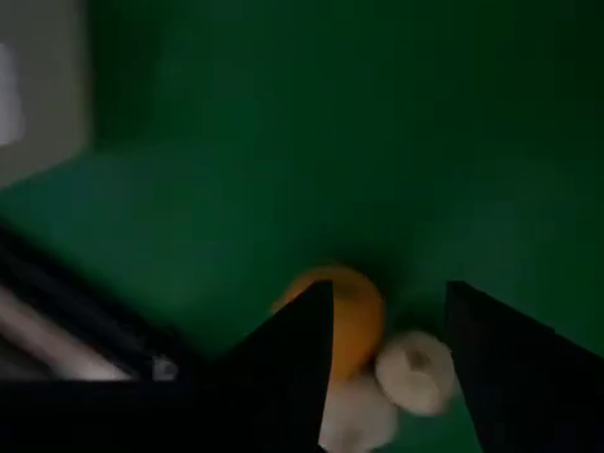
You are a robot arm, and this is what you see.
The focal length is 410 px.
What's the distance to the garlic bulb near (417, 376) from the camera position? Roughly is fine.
22 centimeters, roughly.

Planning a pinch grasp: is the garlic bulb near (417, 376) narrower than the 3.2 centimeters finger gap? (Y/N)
N

